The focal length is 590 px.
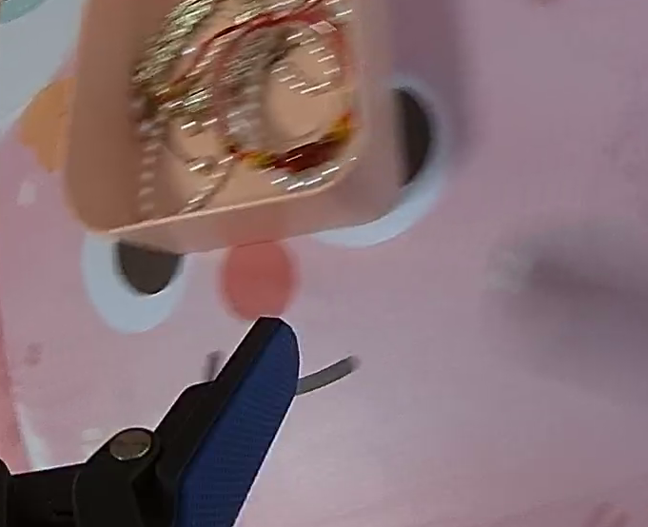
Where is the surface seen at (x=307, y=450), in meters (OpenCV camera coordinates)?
(-0.009, 0.068, 0.208)

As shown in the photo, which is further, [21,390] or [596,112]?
[21,390]

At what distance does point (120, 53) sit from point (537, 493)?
24.1 cm

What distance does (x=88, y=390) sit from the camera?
256 millimetres

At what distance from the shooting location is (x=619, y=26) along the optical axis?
0.18 m

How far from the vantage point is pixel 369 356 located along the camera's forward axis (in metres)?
0.20

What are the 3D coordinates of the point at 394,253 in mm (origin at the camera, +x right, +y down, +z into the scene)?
(24, -3, 204)

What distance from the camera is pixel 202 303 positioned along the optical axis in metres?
0.23

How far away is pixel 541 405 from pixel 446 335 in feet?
0.13

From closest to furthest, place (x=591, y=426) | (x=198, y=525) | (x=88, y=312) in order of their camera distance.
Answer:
(x=198, y=525)
(x=591, y=426)
(x=88, y=312)

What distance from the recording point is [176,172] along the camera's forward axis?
0.805ft

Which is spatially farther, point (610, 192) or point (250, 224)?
point (250, 224)

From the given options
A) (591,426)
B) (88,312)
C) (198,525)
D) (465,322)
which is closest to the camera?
(198,525)

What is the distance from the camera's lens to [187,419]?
9.1 centimetres

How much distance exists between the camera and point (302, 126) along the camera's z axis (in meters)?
0.22

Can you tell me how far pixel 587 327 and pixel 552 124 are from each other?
7.1 cm

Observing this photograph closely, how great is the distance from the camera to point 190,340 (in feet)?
0.77

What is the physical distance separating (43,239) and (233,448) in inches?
9.13

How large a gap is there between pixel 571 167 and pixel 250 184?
0.12m

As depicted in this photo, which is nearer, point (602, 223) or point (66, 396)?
point (602, 223)

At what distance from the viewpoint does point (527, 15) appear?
195 mm

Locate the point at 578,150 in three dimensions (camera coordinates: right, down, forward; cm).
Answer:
(8.5, -3.7, 18.1)

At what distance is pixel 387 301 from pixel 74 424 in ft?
0.55
